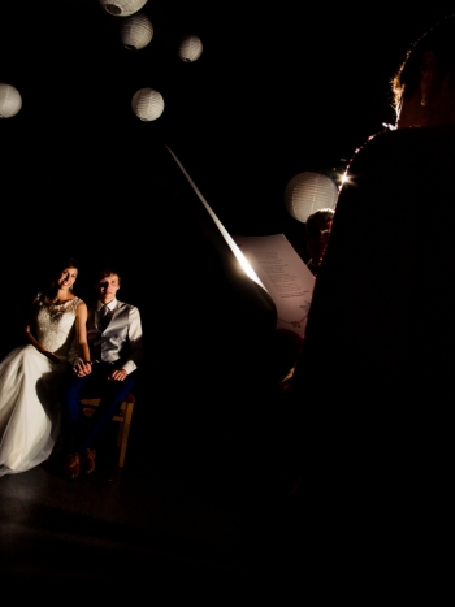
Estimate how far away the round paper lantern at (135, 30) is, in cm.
344.9
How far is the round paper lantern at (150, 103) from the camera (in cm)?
391.5
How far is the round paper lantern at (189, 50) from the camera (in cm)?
379.9
